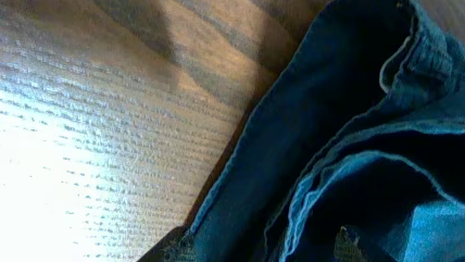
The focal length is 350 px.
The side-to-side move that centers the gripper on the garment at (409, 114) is 5 cm to the right.
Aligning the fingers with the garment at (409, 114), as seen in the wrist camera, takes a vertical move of 2 cm up.
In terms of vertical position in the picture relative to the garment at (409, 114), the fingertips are further down.
